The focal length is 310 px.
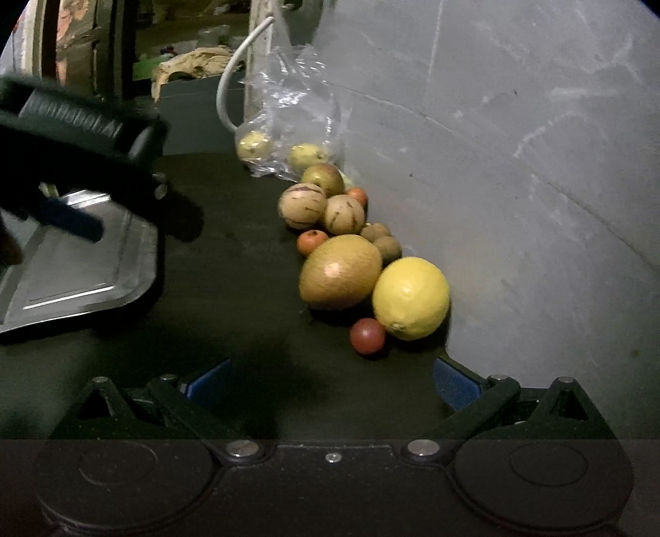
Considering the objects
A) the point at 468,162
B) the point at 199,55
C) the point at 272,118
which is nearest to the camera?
the point at 468,162

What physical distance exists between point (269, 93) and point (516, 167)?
1.293 ft

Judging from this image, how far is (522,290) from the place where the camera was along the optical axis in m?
0.149

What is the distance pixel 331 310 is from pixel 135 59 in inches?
83.92

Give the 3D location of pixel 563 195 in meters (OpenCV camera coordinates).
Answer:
(0.111, -0.041, 0.114)

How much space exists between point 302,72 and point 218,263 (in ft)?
1.167

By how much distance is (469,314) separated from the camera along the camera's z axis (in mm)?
198

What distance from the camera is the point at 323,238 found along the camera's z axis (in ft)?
0.921

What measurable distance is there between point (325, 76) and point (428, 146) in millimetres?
304

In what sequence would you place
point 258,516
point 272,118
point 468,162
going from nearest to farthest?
point 258,516 → point 468,162 → point 272,118

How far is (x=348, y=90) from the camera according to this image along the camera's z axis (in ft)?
1.234

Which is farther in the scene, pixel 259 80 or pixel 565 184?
pixel 259 80

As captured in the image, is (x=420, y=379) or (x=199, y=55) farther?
(x=199, y=55)

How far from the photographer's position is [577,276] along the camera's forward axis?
0.111 meters

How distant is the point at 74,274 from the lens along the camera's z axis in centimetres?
23.1

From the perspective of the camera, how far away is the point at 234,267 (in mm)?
268

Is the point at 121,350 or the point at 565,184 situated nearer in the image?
the point at 565,184

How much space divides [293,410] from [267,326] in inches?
2.76

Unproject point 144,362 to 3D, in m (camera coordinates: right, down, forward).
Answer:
(-0.133, 0.057, 0.180)

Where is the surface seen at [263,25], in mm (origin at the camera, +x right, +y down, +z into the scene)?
(-159, -573, 497)

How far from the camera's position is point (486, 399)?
7.4 centimetres

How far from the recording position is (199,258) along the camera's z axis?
273mm

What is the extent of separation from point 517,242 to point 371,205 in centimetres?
22.1
